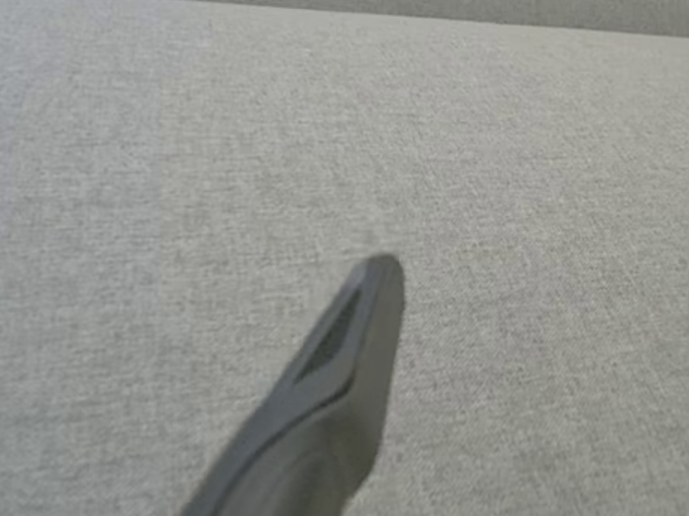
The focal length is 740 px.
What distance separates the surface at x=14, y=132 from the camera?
Seen from the camera, the surface at x=14, y=132 lies at a depth of 22.5 centimetres.
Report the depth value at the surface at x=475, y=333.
By my estimate, the surface at x=475, y=333 is 17.7 centimetres from the camera.
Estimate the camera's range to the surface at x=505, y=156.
The surface at x=505, y=156 appears at a camera distance of 23.5 centimetres.
